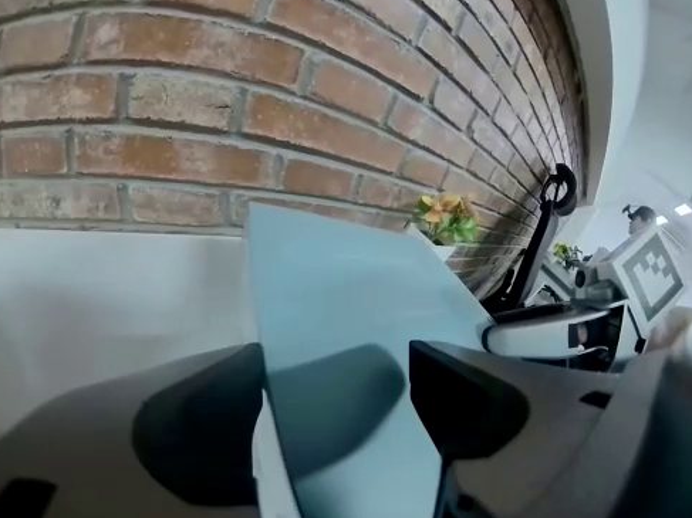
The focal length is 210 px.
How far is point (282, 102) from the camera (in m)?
0.21
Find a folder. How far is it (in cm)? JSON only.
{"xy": [346, 301], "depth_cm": 10.8}
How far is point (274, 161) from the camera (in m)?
0.24
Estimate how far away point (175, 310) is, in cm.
16.4
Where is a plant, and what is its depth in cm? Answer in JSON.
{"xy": [445, 217], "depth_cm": 30.6}
